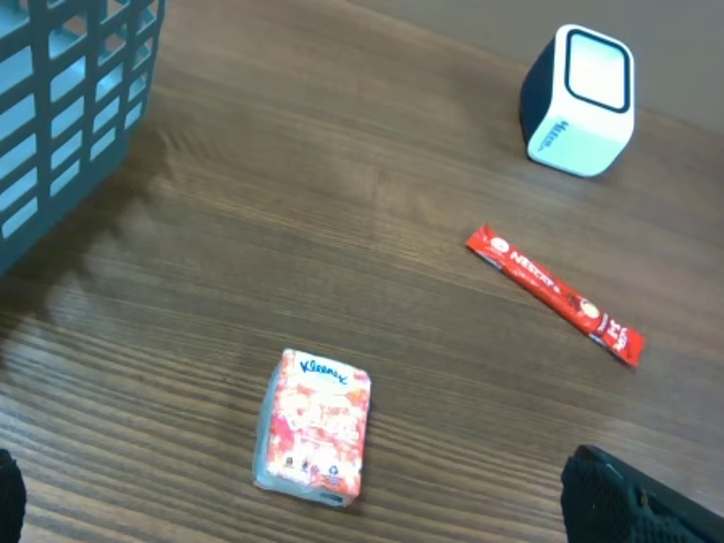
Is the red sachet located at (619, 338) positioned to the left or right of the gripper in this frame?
right
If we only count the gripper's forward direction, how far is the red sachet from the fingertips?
10.8 inches
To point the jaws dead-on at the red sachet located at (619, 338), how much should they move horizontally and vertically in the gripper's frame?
right by 9.8 inches; down by 5.3 inches
